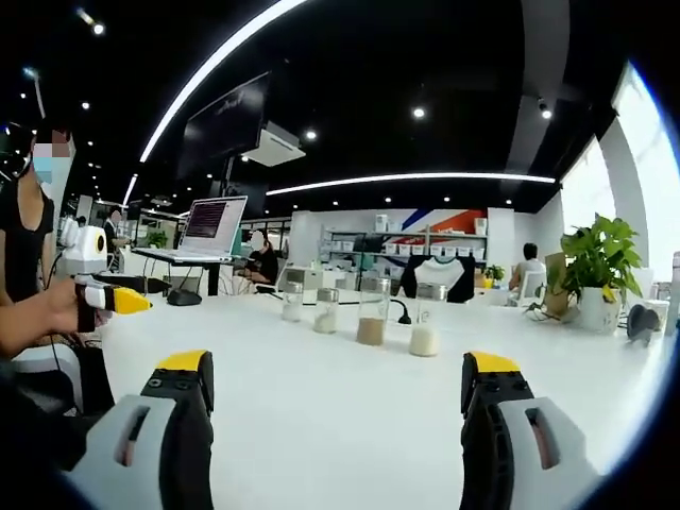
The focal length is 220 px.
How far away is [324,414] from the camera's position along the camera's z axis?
168 mm

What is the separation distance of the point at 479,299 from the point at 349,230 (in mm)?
4074

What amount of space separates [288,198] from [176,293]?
18.484ft

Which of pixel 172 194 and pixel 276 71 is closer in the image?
pixel 276 71

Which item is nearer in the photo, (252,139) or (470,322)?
(470,322)

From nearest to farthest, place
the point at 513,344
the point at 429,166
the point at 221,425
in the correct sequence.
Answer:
the point at 221,425
the point at 513,344
the point at 429,166

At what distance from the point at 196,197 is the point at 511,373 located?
628.8 cm

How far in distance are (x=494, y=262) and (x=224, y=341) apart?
507.6 centimetres

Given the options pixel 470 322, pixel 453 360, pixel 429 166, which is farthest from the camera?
pixel 429 166

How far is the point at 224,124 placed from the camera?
2.274 feet

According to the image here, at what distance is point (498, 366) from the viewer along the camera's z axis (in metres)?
0.078

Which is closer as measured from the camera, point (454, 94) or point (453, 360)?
point (453, 360)

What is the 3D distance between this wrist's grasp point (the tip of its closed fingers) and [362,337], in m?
0.276

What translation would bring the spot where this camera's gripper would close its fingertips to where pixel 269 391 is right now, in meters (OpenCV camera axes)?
(-0.083, 0.087, 0.067)

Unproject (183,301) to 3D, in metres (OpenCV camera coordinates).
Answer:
(-0.370, 0.111, 0.437)

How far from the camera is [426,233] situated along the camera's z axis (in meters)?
4.859

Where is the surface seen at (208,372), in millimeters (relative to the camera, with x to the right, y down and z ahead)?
(-67, 61, 91)

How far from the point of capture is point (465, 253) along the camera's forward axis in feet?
14.207

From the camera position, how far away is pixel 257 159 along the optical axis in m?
3.336

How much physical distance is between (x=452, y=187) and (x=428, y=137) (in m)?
2.019

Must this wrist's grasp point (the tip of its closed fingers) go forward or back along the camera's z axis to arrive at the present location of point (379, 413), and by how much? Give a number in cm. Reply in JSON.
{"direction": "forward", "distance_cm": 4.5}

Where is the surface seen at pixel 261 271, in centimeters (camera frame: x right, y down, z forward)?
(-89.7, 19.6, 254.8)

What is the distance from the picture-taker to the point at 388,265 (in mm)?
5340

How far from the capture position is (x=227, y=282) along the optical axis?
7.111ft

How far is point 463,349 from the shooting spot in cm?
35.2

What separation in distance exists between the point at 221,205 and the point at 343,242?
504.0 centimetres

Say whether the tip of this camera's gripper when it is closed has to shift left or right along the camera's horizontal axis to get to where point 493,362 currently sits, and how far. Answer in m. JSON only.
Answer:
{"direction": "right", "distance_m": 0.067}
